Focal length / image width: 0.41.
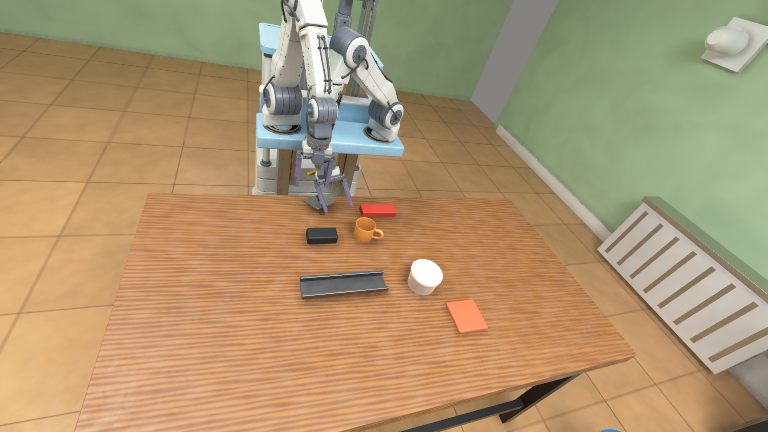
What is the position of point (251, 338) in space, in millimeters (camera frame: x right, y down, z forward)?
(-328, 304, 823)

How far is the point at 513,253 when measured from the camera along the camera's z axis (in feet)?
4.374

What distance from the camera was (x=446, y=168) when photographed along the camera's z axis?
3265 mm

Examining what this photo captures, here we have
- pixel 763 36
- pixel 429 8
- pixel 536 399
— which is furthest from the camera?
pixel 429 8

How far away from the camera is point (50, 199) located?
73.10 inches

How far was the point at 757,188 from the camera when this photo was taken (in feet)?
6.927

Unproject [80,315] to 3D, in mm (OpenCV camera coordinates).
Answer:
(-1336, 438, 1462)

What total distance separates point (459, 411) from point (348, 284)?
1028 millimetres

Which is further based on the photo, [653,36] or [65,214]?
[653,36]

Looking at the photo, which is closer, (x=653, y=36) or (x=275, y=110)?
(x=275, y=110)

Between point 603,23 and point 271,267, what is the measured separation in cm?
362.7

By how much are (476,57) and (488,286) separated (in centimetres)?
419.2

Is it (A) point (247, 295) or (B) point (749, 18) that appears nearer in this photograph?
(A) point (247, 295)

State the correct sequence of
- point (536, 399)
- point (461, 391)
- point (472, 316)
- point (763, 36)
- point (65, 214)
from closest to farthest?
point (461, 391), point (472, 316), point (536, 399), point (65, 214), point (763, 36)

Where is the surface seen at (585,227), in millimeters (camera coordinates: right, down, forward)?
(1890, 108, 3115)

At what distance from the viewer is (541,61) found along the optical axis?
3.658m

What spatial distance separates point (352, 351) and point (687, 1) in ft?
11.148

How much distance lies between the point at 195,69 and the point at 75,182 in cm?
197.3

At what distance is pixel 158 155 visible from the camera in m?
2.346

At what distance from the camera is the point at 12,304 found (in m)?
1.425

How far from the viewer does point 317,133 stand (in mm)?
897

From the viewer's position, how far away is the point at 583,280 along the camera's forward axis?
2532 millimetres

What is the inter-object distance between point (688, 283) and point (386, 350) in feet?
7.957
